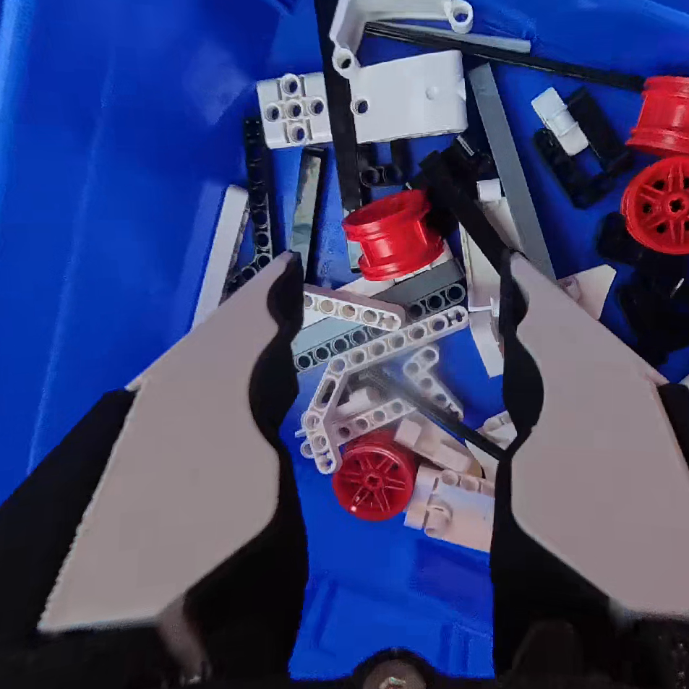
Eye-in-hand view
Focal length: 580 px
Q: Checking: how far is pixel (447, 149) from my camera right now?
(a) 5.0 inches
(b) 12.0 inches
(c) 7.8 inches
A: (c)
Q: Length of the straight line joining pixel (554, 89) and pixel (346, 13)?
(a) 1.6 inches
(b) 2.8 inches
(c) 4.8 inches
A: (b)
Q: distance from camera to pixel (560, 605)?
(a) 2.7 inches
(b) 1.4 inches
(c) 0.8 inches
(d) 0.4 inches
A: (a)
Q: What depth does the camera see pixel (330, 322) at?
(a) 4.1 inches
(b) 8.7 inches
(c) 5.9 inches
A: (b)
